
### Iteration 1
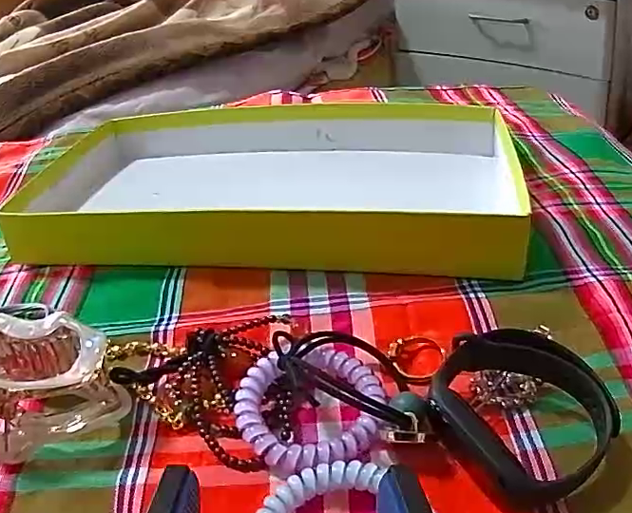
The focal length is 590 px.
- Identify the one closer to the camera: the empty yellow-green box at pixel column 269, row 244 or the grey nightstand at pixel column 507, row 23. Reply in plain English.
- The empty yellow-green box.
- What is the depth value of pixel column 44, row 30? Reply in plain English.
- Close to 49.2 in.
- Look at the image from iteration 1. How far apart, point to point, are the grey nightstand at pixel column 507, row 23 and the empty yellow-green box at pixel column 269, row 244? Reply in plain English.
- Approximately 31.6 in.

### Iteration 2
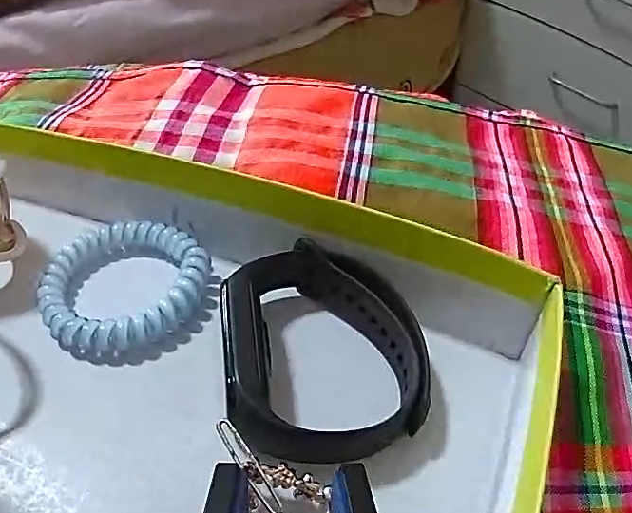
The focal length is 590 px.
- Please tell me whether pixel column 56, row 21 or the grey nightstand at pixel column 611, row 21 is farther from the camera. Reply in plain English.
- the grey nightstand at pixel column 611, row 21
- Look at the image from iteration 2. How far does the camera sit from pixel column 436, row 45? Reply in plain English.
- Its depth is about 31.1 in.
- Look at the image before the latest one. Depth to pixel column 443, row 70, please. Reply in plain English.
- Depth: 39.2 in.

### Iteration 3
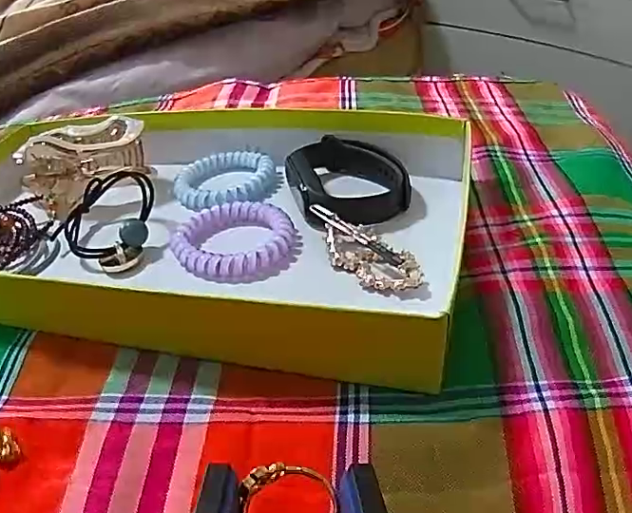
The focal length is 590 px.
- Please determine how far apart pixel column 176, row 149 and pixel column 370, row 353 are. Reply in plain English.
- Just about 8.0 in.
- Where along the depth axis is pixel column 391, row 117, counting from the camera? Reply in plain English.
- Somewhere near 11.5 in.
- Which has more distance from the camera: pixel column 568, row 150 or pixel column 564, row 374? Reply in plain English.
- Pixel column 568, row 150.
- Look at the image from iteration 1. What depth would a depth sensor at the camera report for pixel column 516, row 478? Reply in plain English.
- 6.2 in or so.
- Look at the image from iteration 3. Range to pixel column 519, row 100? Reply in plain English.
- 14.9 in from the camera.
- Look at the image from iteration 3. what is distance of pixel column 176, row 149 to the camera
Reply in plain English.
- The camera is 13.1 in from pixel column 176, row 149.
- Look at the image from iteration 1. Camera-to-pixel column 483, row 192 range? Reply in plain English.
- It's 13.0 in away.
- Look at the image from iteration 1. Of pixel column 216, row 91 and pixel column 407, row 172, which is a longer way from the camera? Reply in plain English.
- The more distant is pixel column 216, row 91.
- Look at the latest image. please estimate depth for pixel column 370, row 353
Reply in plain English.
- It's about 7.1 in away.
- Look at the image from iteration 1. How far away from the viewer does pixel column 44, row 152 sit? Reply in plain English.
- Its depth is about 17.9 in.
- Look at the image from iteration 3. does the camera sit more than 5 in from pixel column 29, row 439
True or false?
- true
